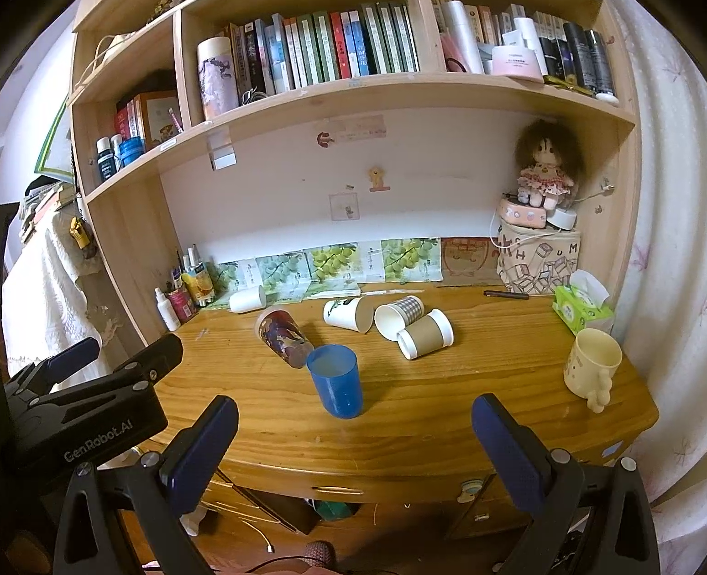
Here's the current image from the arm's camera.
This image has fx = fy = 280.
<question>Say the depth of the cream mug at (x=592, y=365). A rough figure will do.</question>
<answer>11 inches.</answer>
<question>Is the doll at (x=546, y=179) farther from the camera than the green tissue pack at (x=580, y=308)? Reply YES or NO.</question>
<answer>YES.</answer>
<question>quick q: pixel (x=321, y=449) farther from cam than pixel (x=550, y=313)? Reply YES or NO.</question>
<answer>NO.</answer>
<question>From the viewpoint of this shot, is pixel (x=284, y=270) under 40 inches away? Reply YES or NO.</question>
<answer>YES.</answer>
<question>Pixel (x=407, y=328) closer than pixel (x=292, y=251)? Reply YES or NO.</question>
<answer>YES.</answer>
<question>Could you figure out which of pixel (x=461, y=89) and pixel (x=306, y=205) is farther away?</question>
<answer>Pixel (x=306, y=205) sits farther back.</answer>
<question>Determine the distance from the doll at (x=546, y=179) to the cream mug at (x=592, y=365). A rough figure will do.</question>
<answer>My estimate is 16 inches.</answer>
